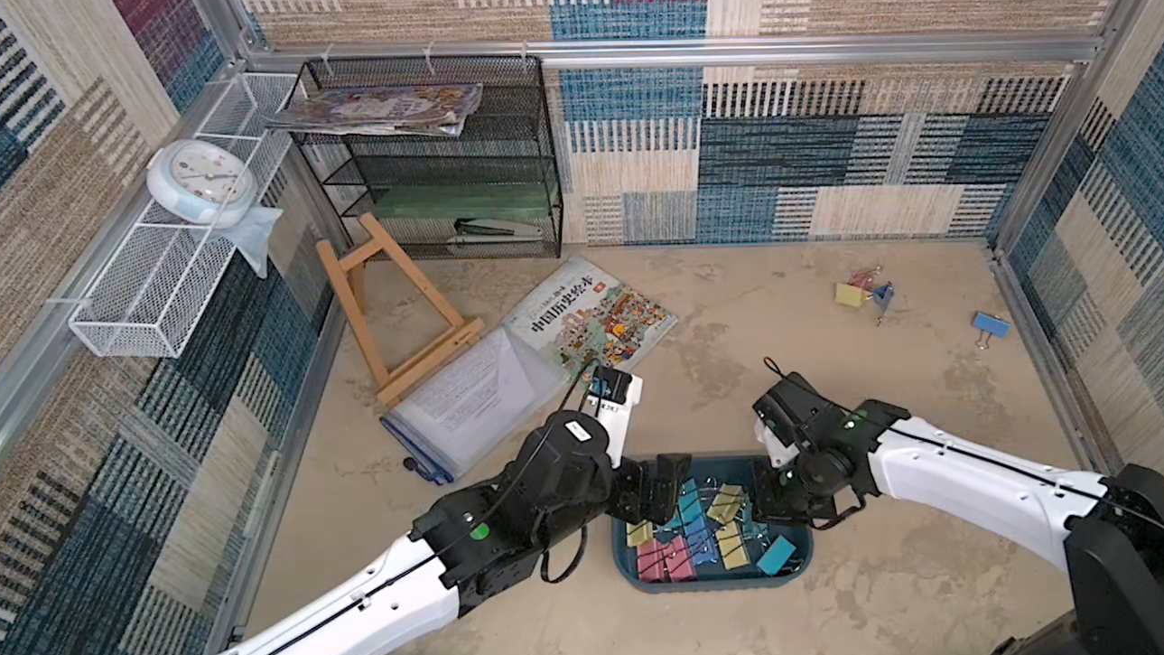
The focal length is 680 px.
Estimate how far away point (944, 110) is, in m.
1.065
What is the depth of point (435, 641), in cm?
82.5
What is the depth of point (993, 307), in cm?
114.5
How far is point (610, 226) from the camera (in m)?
1.232
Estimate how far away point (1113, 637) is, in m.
0.455
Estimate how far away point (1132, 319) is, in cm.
94.7
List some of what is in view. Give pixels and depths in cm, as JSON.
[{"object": "white round clock", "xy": [218, 185], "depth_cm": 77.2}, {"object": "black stapler on shelf", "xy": [466, 226], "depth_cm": 112.4}, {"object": "black mesh shelf rack", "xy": [488, 189], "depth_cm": 110.3}, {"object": "wooden tabletop easel", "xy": [391, 390], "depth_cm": 99.2}, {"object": "clear mesh document pouch", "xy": [462, 418], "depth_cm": 100.5}, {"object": "magazine on rack top", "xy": [442, 109], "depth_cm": 88.4}]
